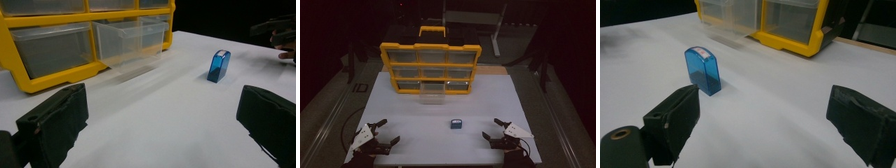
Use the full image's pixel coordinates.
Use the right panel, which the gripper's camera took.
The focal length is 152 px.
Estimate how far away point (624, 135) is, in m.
0.06
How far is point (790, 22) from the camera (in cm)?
29.6
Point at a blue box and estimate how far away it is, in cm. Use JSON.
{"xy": [702, 71], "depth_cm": 19.3}
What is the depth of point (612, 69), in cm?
26.8
